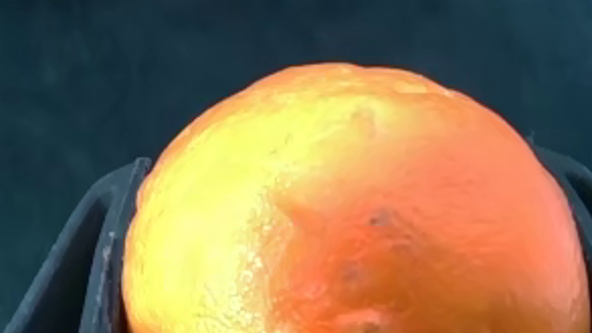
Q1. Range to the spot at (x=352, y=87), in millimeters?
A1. 87 mm

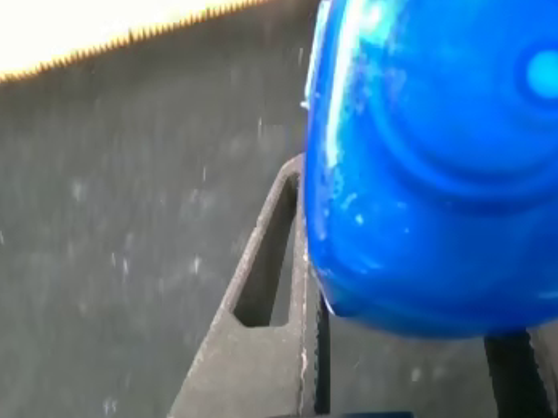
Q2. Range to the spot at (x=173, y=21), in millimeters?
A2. 256 mm

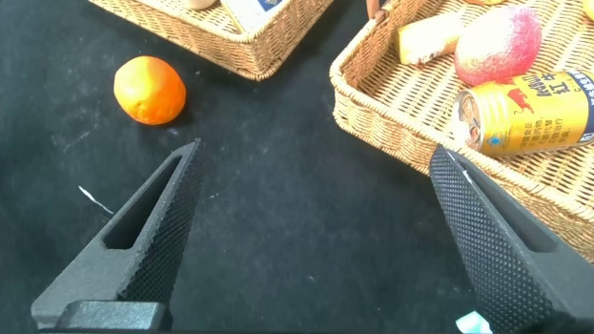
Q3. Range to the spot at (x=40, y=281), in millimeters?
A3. 314 mm

